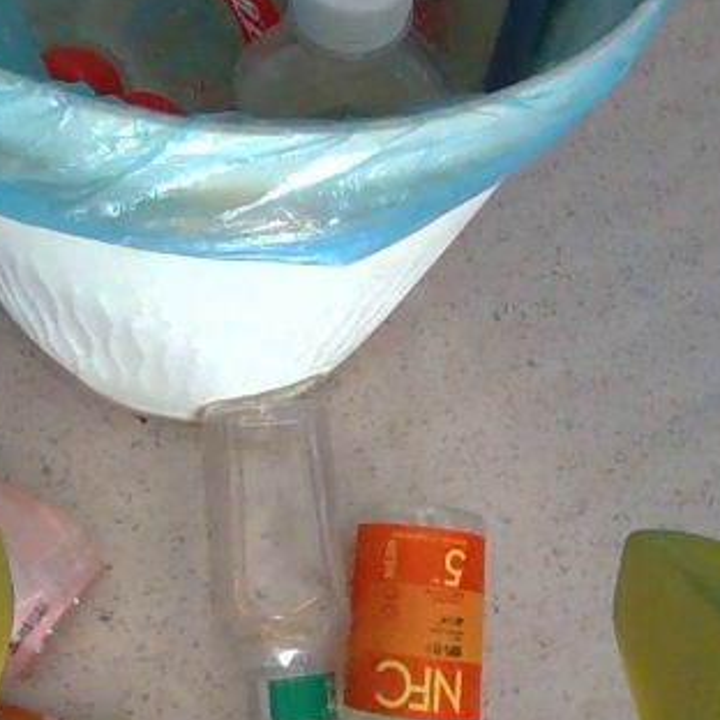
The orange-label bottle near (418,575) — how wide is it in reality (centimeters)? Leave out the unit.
5.5

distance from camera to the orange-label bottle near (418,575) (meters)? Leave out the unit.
0.377

